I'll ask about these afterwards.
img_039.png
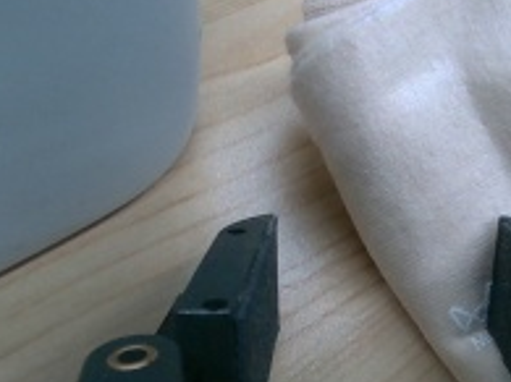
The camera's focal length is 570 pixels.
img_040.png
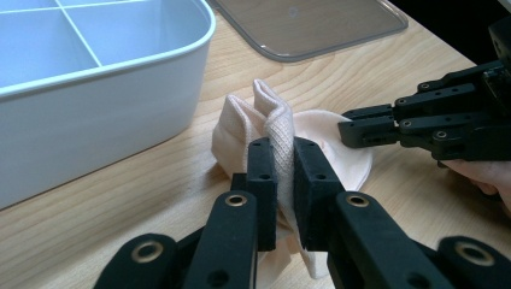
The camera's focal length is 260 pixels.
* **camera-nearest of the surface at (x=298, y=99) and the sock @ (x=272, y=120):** the sock @ (x=272, y=120)
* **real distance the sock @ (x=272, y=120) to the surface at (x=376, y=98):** 223 millimeters
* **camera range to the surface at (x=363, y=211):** 65 millimeters
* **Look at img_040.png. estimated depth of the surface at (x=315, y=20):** 338 millimeters
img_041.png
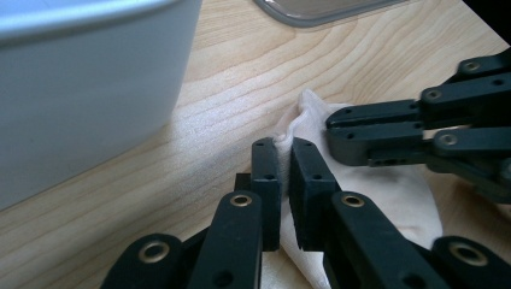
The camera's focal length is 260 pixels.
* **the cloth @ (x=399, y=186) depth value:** 147 millimeters
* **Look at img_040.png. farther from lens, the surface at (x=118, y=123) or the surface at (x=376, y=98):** the surface at (x=376, y=98)
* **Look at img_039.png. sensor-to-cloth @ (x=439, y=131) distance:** 101 millimeters
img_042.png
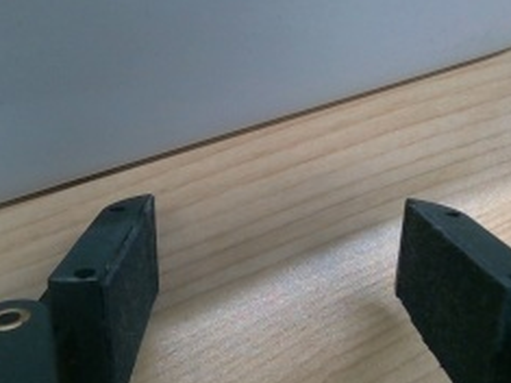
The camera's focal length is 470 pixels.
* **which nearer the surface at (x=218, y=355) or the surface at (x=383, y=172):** the surface at (x=218, y=355)
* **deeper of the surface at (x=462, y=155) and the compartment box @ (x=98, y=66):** the surface at (x=462, y=155)
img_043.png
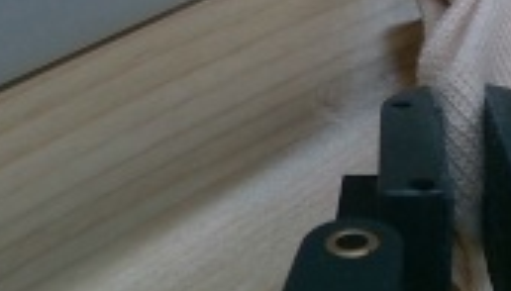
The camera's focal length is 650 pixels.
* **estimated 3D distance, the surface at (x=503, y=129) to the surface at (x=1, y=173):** 95 millimeters
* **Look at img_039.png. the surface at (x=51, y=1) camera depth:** 74 millimeters
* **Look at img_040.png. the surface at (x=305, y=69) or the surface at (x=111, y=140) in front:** the surface at (x=111, y=140)
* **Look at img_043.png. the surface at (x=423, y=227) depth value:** 76 millimeters
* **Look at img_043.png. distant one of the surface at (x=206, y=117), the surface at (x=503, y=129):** the surface at (x=206, y=117)
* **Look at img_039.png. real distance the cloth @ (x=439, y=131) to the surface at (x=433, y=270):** 25 millimeters
